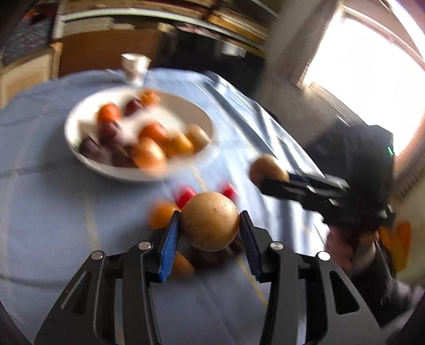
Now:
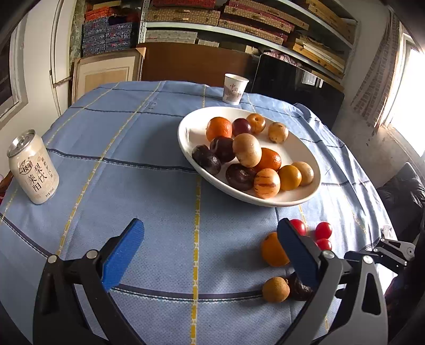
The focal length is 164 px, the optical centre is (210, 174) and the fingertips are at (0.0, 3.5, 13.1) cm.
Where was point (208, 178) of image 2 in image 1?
[86, 164]
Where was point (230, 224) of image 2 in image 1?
[117, 205]
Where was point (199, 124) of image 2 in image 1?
[90, 112]
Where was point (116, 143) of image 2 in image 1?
[17, 150]
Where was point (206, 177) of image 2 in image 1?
[85, 164]
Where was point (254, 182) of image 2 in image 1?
[132, 157]
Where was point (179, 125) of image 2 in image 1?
[66, 120]
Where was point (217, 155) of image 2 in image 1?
[100, 140]
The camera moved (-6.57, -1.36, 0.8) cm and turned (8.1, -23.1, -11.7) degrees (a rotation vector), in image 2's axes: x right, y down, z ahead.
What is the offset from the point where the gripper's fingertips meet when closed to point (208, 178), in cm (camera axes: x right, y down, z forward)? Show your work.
Same point in image 1: (86, 164)
Lens distortion: too large to triangulate
Depth by eye ≈ 18.0 cm
Right of the camera = (x - centre x) × depth / focal length = (208 - 210) × 18.0 / 164 = -0.2 cm
Down from the camera = (y - centre y) × depth / focal length = (178 - 174) × 18.0 / 164 = 0.4 cm
Offset = (right, down, depth) - fingertips = (-0.2, 0.4, 18.0) - (0.0, 3.5, 13.1) = (-0.2, -3.1, 4.9) cm
Between the fingers? no
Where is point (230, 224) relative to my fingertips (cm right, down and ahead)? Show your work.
Same point in image 1: (117, 205)
Lens distortion: too large to triangulate
Depth by eye ≈ 18.4 cm
Right of the camera ≈ 2.3 cm
Down from the camera ≈ 5.8 cm
Offset = (right, down, depth) - fingertips = (2.3, 5.8, 18.4) - (0.0, 3.5, 13.1) = (2.3, 2.3, 5.3) cm
Between the fingers? no
